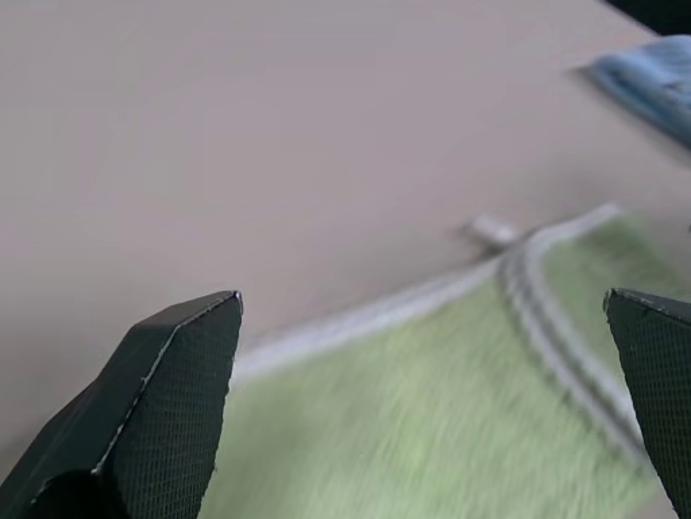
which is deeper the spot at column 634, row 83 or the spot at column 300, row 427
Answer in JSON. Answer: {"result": "spot at column 634, row 83"}
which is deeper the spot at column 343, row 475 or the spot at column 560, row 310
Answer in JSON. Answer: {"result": "spot at column 560, row 310"}
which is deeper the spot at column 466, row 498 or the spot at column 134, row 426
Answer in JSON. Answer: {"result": "spot at column 466, row 498"}
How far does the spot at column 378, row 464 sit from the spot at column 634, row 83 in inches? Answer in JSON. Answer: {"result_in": 18}
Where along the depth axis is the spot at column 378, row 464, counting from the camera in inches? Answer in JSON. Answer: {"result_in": 7}
